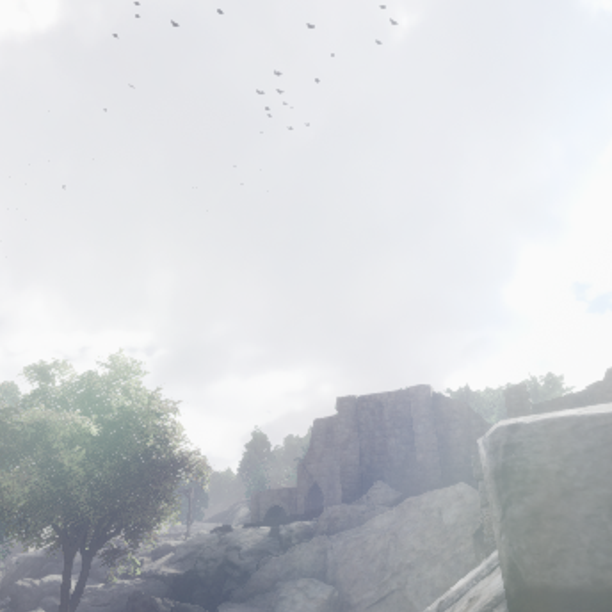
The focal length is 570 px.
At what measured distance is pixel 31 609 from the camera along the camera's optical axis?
37.7m

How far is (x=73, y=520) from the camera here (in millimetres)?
27326

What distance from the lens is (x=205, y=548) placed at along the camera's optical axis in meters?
36.0

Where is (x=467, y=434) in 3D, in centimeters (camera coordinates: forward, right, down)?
(3216, 922, 741)

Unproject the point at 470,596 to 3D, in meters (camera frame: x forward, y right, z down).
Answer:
(1.75, 0.51, 0.90)

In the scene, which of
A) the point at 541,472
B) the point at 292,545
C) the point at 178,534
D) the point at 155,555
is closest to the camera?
the point at 541,472

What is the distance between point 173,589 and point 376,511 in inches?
511

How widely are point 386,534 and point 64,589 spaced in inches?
584

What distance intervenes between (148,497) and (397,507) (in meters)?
12.6

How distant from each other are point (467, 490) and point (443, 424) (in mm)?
6697

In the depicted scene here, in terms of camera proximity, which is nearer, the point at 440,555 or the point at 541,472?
the point at 541,472

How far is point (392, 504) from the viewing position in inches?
1170

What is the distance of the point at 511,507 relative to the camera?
1336mm

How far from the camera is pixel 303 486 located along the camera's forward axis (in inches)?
2049

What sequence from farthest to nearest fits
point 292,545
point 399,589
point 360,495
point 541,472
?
point 360,495
point 292,545
point 399,589
point 541,472

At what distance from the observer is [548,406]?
117 feet

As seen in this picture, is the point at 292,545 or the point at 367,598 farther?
the point at 292,545

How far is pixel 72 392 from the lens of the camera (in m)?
27.6

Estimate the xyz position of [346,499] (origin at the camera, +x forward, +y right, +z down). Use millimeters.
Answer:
(33213, 2398, 11315)

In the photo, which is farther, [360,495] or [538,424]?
[360,495]

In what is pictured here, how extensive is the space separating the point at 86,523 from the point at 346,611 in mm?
12489

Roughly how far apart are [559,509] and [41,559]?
187 ft

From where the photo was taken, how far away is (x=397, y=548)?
26115 millimetres
